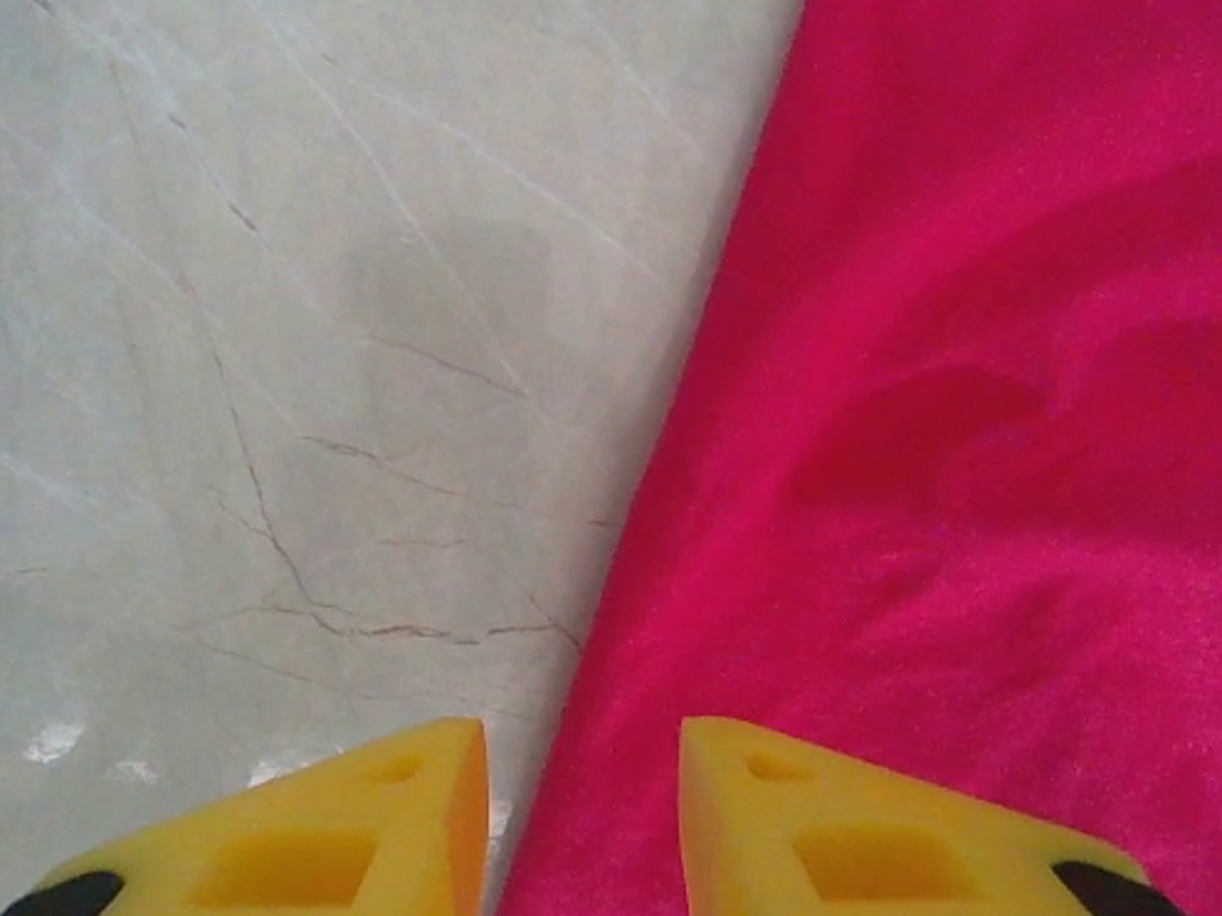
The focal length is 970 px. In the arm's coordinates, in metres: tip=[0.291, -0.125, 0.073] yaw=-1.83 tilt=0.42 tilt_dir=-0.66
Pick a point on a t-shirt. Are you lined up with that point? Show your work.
T-shirt: pixel (1035, 376)
Going straight down, the gripper lands at: (520, 610)
Gap right in the picture ≈ 0.079 m
Gap up in the picture ≈ 0.034 m
Picture right, in the arm's axes = (cos(yaw), sin(yaw)) = (cos(-1.83), sin(-1.83)) = (-0.256, -0.967)
Picture up, in the arm's axes = (-sin(yaw), cos(yaw)) = (0.967, -0.256)
Move = gap right * picture right + gap up * picture up = 0.079 * (-0.256, -0.967) + 0.034 * (0.967, -0.256) = (0.013, -0.085) m
Goal = tip + move = (0.291, -0.125) + (0.013, -0.085) = (0.304, -0.210) m
Length of the move = sqrt(0.013^2 + (-0.085)^2) = 0.086 m
Lined up (within 0.02 m)? 0.086 >= 0.02, so no
